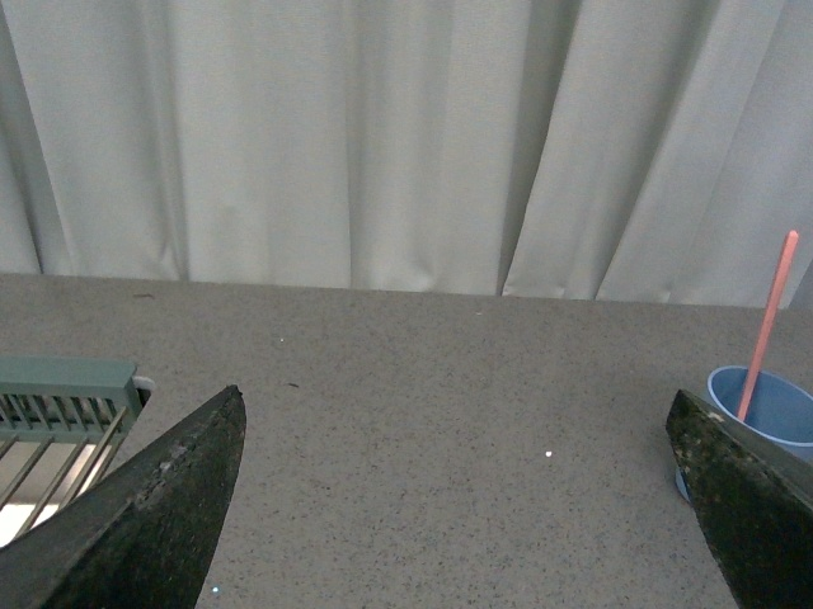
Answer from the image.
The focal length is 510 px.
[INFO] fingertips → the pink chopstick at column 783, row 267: 14.3 inches
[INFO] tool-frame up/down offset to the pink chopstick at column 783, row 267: 3.1 inches down
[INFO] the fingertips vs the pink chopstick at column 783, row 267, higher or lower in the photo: lower
